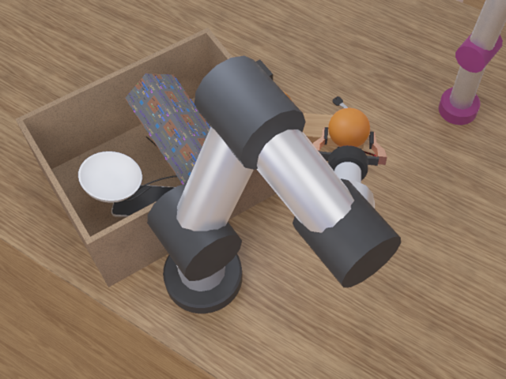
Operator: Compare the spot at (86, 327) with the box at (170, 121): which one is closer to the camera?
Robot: The box at (170, 121).
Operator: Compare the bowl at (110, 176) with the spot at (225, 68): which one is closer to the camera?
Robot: The spot at (225, 68).
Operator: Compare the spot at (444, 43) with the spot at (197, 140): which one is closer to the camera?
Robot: The spot at (197, 140).
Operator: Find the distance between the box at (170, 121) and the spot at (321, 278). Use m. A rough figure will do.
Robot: About 0.4 metres.
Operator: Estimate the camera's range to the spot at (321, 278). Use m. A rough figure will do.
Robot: About 1.3 metres.
